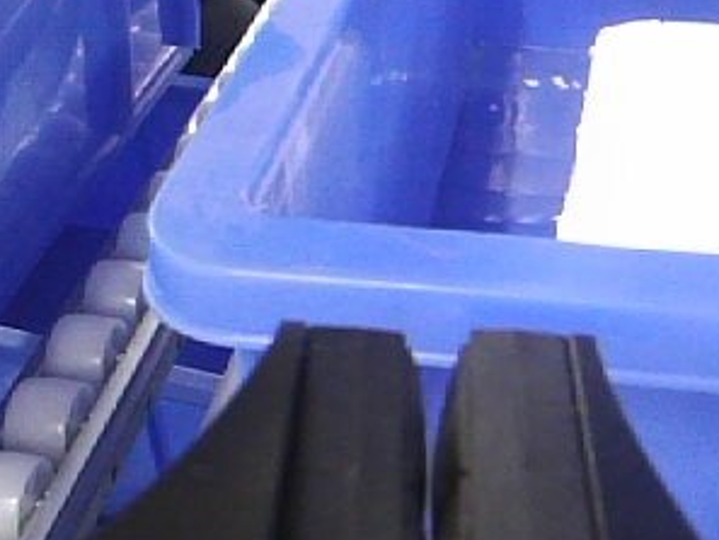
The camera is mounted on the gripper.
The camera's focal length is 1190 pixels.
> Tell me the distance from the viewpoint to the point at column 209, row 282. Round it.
17 centimeters or so.
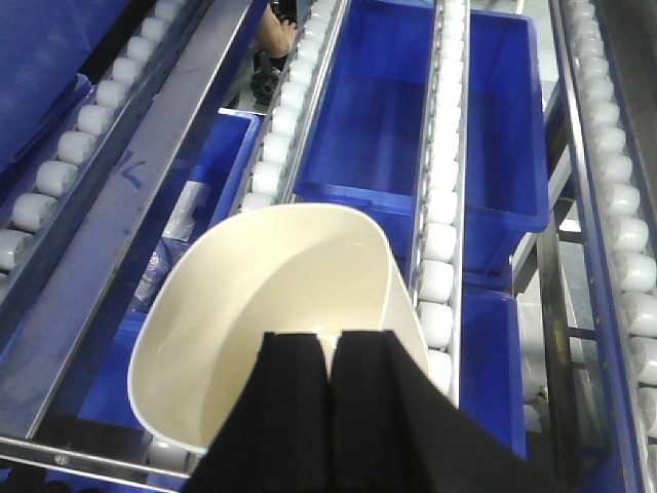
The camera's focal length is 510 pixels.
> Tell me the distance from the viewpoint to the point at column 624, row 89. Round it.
51 centimeters or so.
